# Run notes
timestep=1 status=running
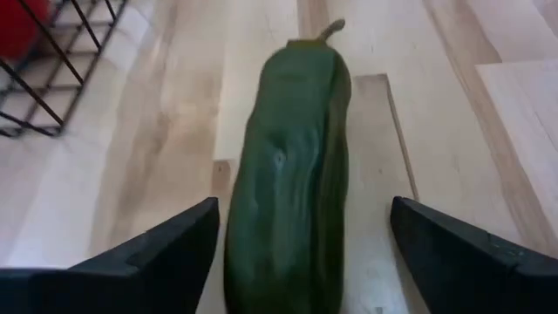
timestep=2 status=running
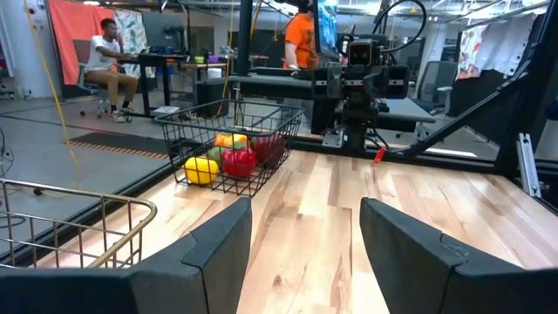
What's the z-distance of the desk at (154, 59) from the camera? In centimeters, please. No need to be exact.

390 centimetres

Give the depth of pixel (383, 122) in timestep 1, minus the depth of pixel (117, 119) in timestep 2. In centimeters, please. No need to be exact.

-415 centimetres

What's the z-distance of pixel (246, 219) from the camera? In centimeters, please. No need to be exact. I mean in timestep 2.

9 centimetres

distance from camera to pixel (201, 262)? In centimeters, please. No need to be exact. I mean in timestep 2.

6 centimetres

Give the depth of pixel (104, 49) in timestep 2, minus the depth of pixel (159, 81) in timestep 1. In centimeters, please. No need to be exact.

378 centimetres

